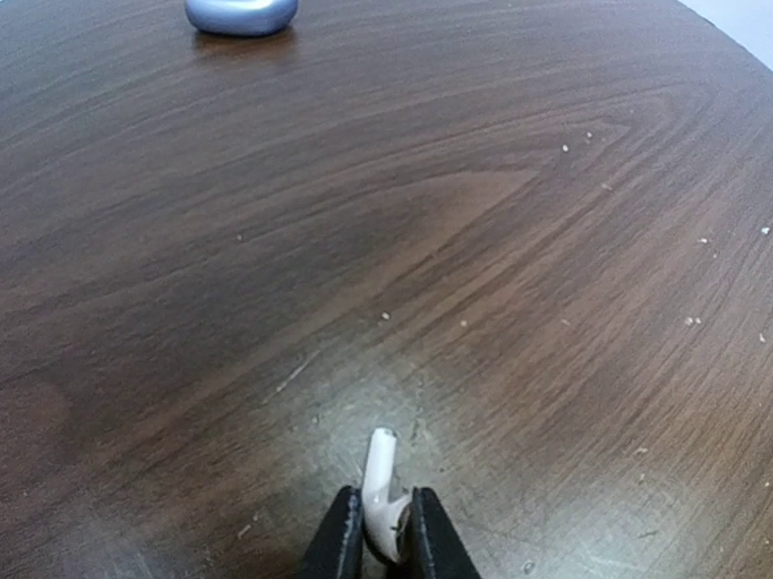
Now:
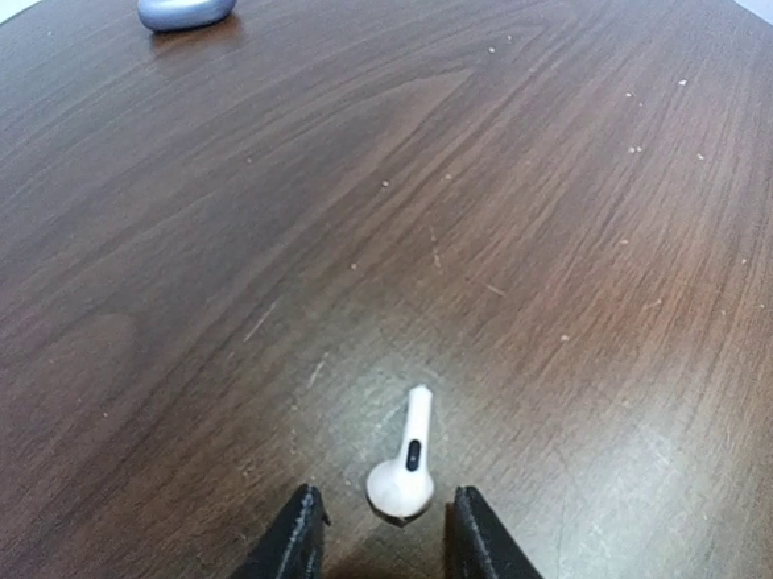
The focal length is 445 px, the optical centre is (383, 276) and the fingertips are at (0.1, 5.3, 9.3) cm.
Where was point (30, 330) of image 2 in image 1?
out of view
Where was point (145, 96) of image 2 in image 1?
[160, 112]
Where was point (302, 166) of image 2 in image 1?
[296, 264]
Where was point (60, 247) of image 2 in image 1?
[21, 279]
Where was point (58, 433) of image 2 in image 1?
out of view
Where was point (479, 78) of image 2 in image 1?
[541, 186]
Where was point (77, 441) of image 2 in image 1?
out of view
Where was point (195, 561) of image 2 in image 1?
out of view
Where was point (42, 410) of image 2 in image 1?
out of view
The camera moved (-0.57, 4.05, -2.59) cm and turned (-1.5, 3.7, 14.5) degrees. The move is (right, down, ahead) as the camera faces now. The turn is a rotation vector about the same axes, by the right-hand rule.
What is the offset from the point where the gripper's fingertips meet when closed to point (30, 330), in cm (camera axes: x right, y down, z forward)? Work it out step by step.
Match in image 1: out of view, so can't triangulate
Estimated depth: about 11.7 cm
Right of the camera: about -11.9 cm
Down from the camera: about 1.8 cm
From the fingertips = (right, down, depth) - fingertips = (-11.9, 1.8, 11.7) - (0.1, 5.3, 9.3) = (-12.0, -3.5, 2.4) cm
Between the fingers? no
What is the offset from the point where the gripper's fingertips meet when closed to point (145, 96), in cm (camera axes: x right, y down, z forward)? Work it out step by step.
Match in image 1: (160, 112)
Lens distortion: too large to triangulate
Estimated depth: about 18.4 cm
Right of the camera: about -11.6 cm
Down from the camera: about -8.8 cm
From the fingertips = (right, down, depth) - fingertips = (-11.6, -8.8, 18.4) - (0.1, 5.3, 9.3) = (-11.7, -14.1, 9.1) cm
Between the fingers? no
